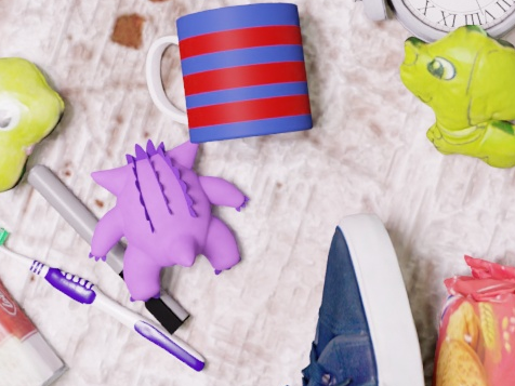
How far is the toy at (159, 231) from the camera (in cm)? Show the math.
Opposite edges: (151, 142), (150, 299)
Physical size ≈ 9.8 cm
Apparent size = √((151 − 150)² + (299 − 142)²) = 157 px
Focal length ≈ 990 px
Distance from the camera = focal length × physical size / apparent size = 990 × 9.8 / 157 = 61.8 cm
